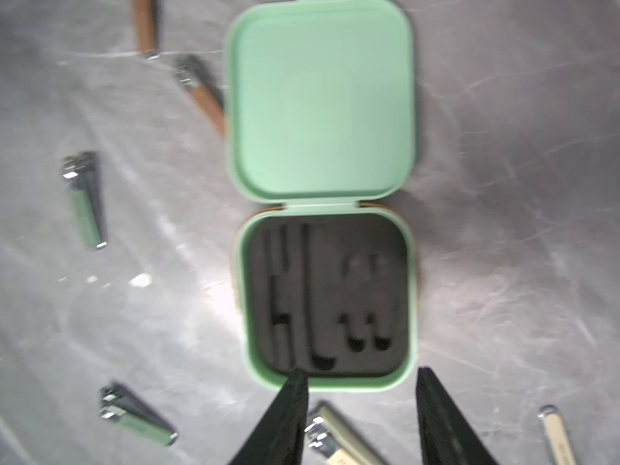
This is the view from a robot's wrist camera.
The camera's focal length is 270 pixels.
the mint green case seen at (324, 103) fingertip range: 5.6 inches.
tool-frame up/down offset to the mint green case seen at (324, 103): 3.2 inches up.
